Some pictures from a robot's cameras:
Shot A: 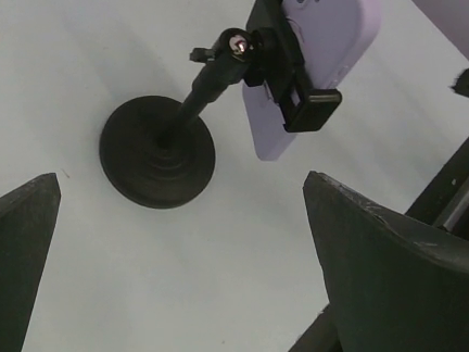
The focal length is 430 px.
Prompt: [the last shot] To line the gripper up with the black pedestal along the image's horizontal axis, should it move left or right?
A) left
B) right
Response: A

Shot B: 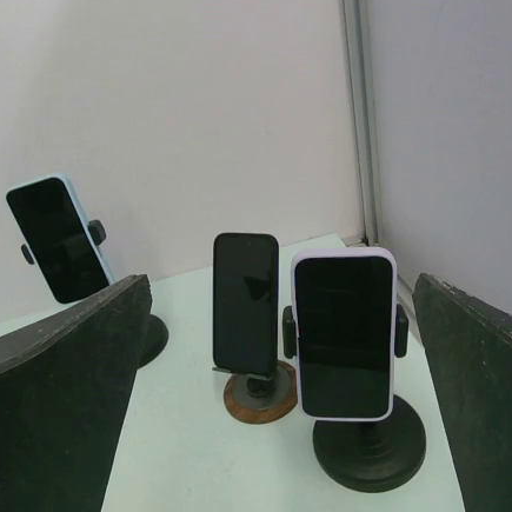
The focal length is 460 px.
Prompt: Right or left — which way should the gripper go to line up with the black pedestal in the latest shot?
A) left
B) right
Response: B

